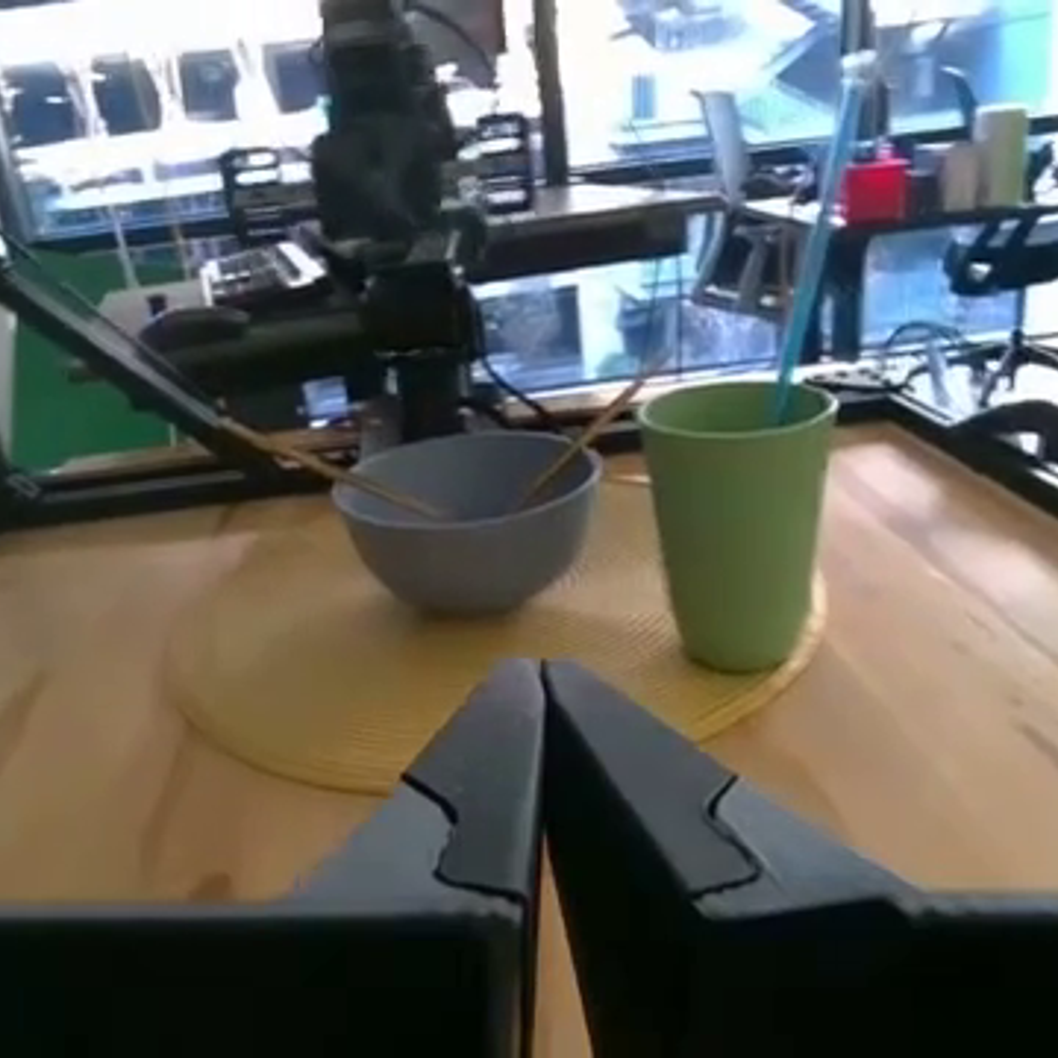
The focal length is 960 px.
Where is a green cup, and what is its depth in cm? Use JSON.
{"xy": [736, 524], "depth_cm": 40.8}
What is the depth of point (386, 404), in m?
0.791
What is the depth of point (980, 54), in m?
3.366
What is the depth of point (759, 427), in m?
0.457
